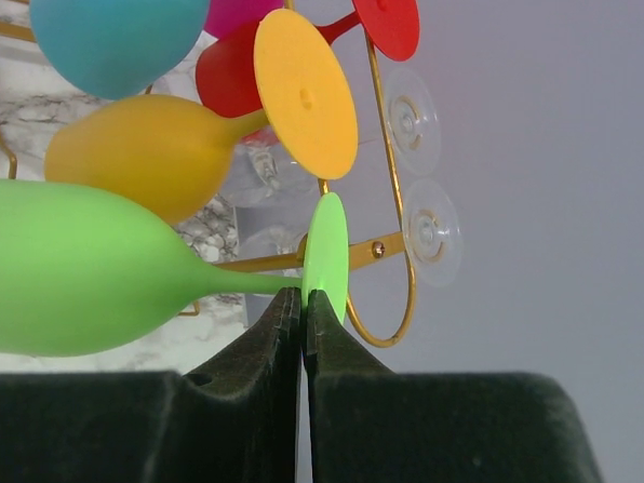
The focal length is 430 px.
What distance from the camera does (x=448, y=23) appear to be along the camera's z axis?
425 mm

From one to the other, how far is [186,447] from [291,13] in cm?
18.4

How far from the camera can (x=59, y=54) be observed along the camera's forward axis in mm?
248

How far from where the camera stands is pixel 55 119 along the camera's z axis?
1.385 ft

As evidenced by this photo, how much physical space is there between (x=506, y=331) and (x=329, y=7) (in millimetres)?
424

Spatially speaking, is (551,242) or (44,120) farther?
(44,120)

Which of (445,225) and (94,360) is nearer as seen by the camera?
(445,225)

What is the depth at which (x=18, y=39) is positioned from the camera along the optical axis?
0.404 metres

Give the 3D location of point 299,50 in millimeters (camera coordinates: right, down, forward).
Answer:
(-10, -82, 182)

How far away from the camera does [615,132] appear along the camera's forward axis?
1.111 ft

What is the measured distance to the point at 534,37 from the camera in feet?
1.239

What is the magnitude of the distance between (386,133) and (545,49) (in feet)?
0.718

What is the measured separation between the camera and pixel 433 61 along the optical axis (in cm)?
43.8

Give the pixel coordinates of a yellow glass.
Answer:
(145, 159)

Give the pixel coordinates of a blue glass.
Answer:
(117, 29)

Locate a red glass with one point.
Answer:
(381, 13)

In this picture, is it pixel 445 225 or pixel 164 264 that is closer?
pixel 164 264

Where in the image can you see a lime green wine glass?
(69, 266)

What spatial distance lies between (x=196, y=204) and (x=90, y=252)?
87mm

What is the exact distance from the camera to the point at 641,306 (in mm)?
334

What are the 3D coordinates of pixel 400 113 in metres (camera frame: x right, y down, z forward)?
(0.050, -0.082, 0.271)
